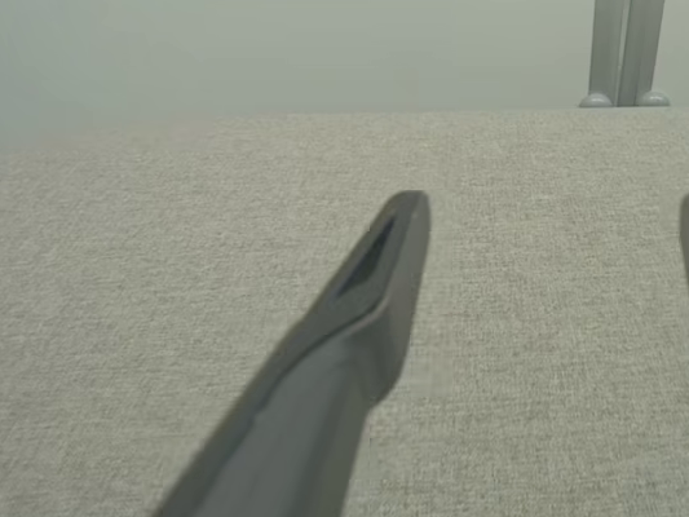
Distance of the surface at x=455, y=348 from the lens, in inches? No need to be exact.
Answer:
about 9 in
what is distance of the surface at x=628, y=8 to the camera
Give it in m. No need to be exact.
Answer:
about 0.60 m
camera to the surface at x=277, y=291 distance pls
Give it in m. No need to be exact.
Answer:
about 0.28 m
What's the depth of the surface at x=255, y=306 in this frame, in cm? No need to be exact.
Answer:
about 27 cm
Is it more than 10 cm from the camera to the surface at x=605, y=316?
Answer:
yes
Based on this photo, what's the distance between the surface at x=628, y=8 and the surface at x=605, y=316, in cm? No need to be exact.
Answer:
about 51 cm
